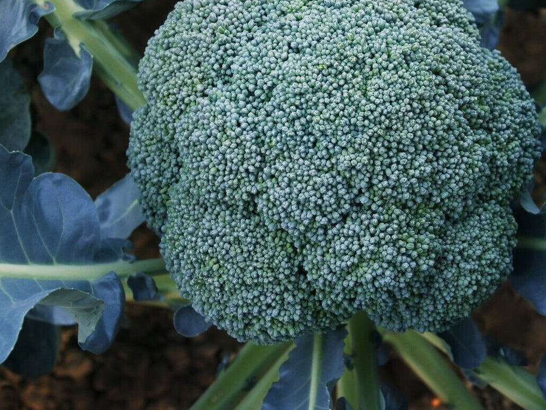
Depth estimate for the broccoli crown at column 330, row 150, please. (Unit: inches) Around 17.2 inches
